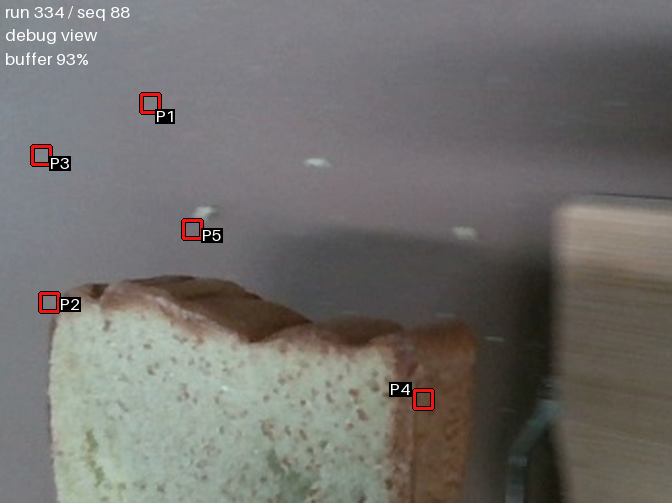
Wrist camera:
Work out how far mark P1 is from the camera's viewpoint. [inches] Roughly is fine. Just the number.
13
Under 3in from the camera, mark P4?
Nope.
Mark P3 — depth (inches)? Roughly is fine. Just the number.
15
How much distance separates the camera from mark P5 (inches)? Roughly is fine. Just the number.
13
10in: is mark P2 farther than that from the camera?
Yep.
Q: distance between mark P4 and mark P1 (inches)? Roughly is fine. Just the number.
9
